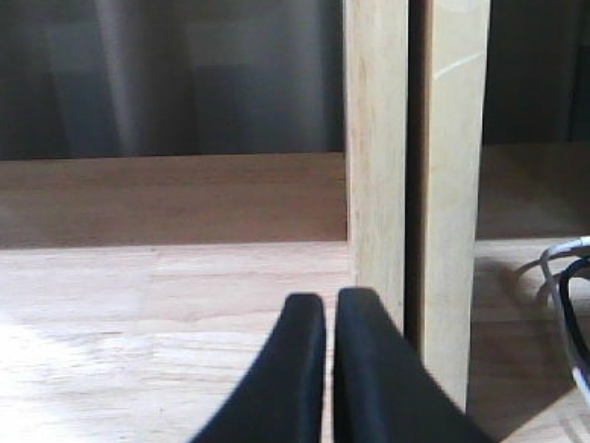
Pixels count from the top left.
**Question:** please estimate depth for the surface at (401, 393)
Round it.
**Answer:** 0.09 m

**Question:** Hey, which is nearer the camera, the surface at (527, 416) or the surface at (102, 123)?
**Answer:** the surface at (527, 416)

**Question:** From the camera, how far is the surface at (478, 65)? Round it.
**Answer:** 0.22 m

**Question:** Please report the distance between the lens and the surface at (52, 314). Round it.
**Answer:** 0.40 m

